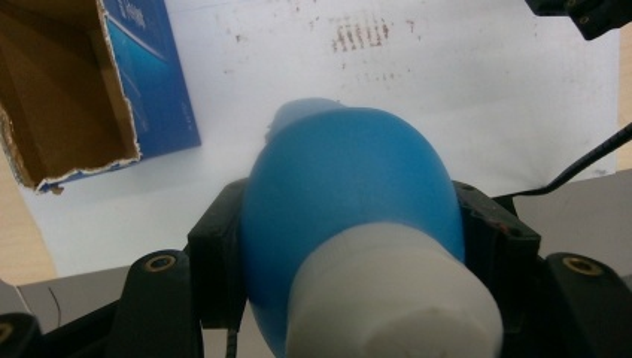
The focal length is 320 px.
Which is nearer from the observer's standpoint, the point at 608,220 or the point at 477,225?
the point at 477,225

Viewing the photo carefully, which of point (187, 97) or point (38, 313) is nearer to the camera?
point (187, 97)

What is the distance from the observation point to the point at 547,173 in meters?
0.453

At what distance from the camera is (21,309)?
111.0 cm

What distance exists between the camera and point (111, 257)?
42.5cm

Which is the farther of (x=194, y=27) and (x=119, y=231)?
(x=119, y=231)

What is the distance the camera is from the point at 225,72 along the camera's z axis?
1.301ft

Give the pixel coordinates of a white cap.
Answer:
[395,297]

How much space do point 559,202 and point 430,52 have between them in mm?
1049

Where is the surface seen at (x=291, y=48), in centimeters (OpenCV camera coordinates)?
(-3.1, -16.1, 39.8)

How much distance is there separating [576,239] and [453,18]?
1.172 m

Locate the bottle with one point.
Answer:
(351, 194)

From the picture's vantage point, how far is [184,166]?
411 millimetres

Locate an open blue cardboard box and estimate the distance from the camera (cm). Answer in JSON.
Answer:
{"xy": [67, 96], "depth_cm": 31.5}

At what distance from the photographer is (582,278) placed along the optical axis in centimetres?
6.3

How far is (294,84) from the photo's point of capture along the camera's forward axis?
406mm

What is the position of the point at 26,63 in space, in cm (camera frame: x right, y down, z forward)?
(-24.6, -9.9, 27.3)

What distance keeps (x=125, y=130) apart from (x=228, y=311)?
40.0cm

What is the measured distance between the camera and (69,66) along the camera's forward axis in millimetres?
329

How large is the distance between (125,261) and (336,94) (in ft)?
1.159
